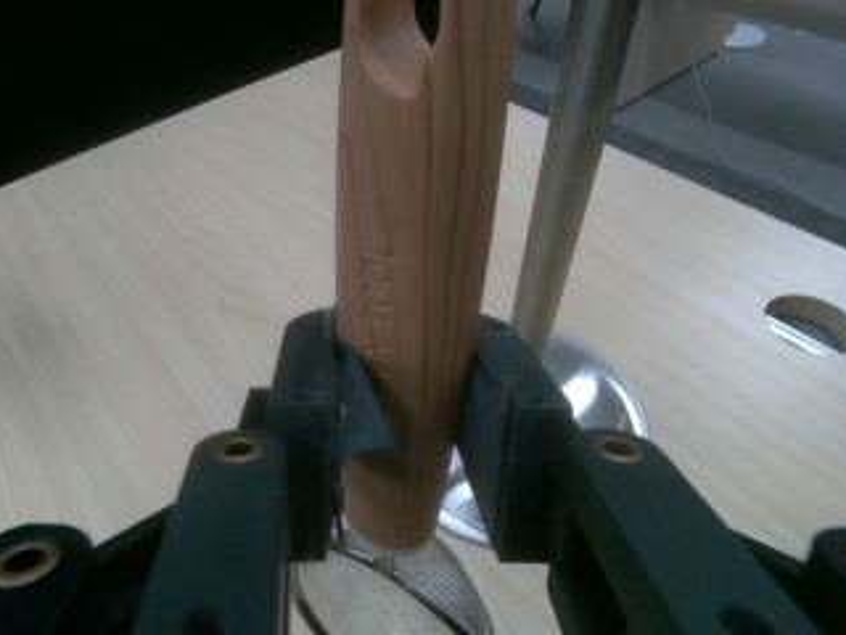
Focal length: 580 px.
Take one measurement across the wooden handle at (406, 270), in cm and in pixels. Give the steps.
Actual span ≈ 2.1 cm
Edges: (338, 263), (483, 278)
Span in the image = √((483 - 338)² + (278 - 263)²) = 146 px
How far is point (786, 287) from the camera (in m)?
0.37
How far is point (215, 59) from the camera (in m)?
0.94
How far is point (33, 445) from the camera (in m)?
0.34
